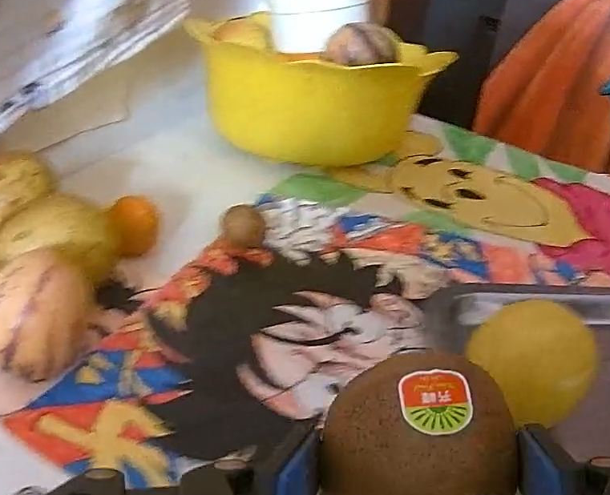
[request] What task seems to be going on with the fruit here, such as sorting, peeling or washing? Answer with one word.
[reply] Sorting
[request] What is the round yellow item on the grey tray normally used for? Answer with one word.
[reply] Eating
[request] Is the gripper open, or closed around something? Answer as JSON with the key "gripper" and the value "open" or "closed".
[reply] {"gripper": "closed"}
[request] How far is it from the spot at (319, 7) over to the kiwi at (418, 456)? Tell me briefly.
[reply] Around 0.367 meters.
